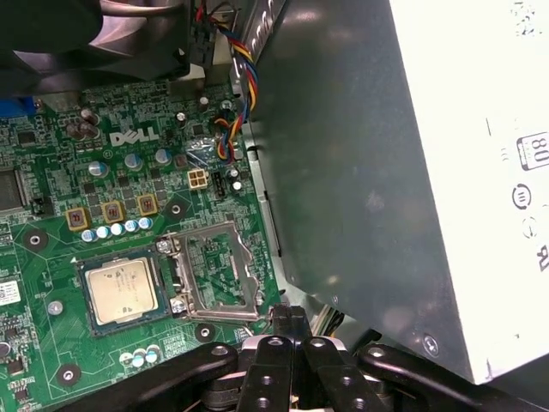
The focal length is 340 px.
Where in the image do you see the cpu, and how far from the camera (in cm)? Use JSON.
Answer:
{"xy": [123, 289], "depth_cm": 18.7}

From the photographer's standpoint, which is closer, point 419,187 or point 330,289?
point 419,187

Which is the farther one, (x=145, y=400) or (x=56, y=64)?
(x=56, y=64)

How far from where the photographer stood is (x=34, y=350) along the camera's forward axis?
180 mm

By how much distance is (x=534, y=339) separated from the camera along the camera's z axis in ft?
0.283

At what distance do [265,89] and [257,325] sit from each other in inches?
5.47

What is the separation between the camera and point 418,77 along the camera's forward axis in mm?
80

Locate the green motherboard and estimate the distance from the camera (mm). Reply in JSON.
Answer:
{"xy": [51, 198], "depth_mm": 185}

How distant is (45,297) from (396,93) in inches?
7.80

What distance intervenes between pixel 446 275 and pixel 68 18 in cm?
12.9

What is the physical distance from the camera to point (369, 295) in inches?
4.80

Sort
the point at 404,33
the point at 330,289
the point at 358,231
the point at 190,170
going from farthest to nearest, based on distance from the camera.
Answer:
the point at 190,170
the point at 330,289
the point at 358,231
the point at 404,33

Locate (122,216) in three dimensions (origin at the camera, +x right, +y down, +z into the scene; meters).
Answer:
(-0.084, 0.002, 0.189)

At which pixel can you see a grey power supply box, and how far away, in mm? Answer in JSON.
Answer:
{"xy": [370, 172], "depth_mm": 104}

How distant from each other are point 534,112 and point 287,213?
12.4cm

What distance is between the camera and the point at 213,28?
0.113 metres

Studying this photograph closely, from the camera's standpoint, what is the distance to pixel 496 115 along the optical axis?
0.085 meters

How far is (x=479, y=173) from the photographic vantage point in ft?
0.274

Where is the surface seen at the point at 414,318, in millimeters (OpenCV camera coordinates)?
(41, 31, 98)

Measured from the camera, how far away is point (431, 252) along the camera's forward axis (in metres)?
0.086
